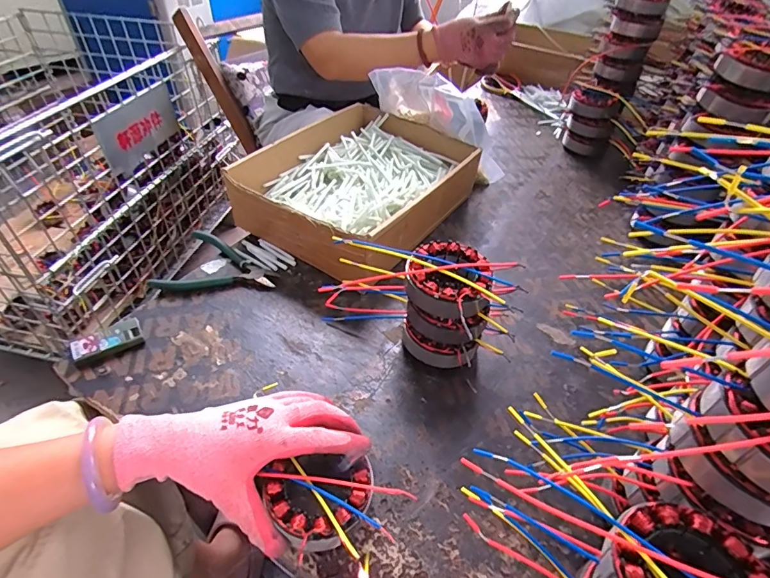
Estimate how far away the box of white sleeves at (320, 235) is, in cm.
67.0
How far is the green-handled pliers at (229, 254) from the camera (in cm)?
56.4
